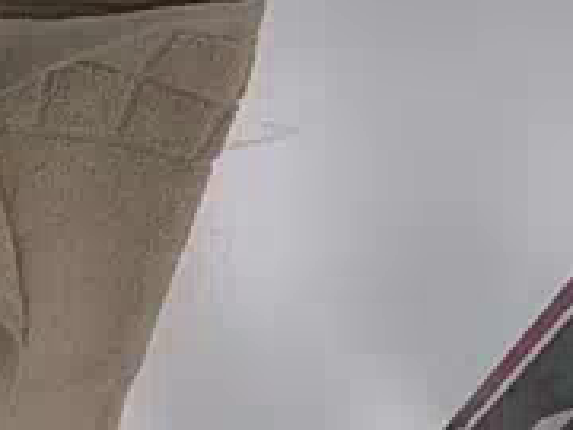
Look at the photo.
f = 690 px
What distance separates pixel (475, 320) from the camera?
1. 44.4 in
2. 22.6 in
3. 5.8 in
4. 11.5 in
2
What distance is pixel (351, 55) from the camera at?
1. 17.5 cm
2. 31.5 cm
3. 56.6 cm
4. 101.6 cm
2
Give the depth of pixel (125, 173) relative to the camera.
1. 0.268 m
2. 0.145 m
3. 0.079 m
1
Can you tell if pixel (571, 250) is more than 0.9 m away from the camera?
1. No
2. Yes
1
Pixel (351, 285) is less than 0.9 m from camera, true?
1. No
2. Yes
2
